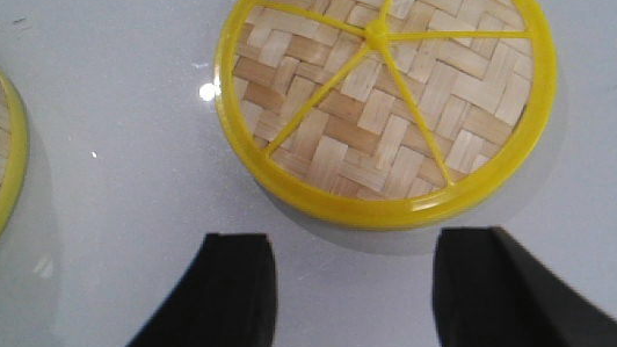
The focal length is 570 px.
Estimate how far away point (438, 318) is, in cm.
10.7
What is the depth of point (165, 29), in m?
0.42
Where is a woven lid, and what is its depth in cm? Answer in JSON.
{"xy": [385, 58], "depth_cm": 35.3}
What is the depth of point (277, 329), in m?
0.33
